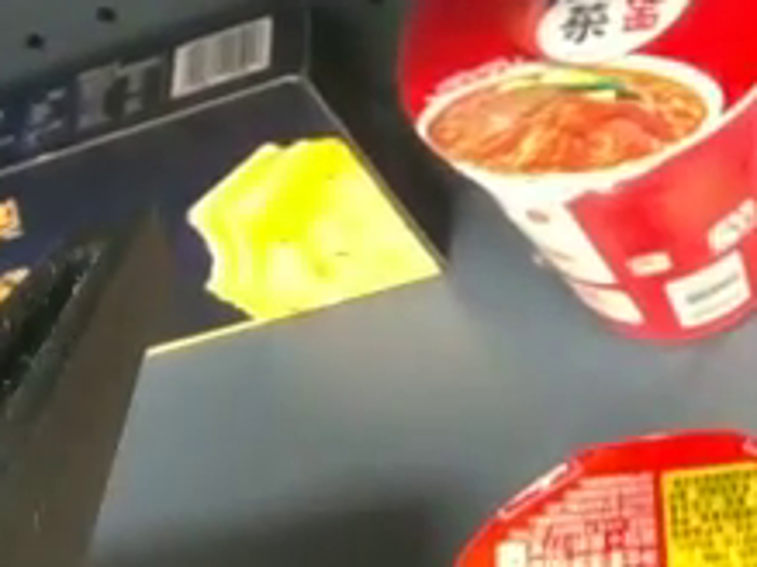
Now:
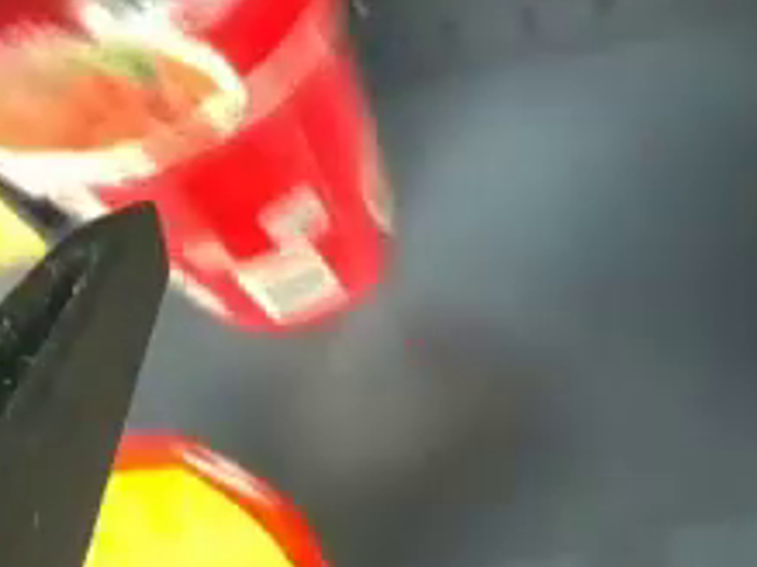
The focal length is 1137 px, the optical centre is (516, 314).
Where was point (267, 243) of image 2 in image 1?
[706, 253]
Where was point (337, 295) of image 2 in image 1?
[745, 302]
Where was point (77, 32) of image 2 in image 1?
[540, 58]
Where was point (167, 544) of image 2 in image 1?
[742, 529]
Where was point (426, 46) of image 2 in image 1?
out of view
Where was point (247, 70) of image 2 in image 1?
[723, 81]
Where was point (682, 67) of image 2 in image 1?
out of view
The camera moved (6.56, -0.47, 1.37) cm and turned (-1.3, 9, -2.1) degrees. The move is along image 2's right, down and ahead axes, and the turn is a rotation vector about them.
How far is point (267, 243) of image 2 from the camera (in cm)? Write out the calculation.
Same point in image 1: (706, 253)
Lens distortion: small
With the camera's turn undone = (706, 253) rotated by (1.3, -9, 2.1) degrees = (528, 232)
Shift in x = 528 − 267 = 261 px
Pixels from centre = 528 − 516 = 12 px
Depth = (focal length × move right − pixels from centre × move ahead) / shift = (1137 × 6.56 − 12 × 1.37) / 261 = (7458.72 − 16.44) / 261 = 7442.28 / 261 = 28.5 cm
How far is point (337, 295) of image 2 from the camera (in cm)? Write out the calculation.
Same point in image 1: (745, 302)
Lens distortion: small
With the camera's turn undone = (745, 302) rotated by (1.3, -9, 2.1) degrees = (564, 282)
Shift in x = 564 − 337 = 227 px
Pixels from centre = 564 − 516 = 48 px
Depth = (focal length × move right − pixels from centre × move ahead) / shift = (1137 × 6.56 − 48 × 1.37) / 227 = (7458.72 − 65.76) / 227 = 7392.96 / 227 = 32.6 cm
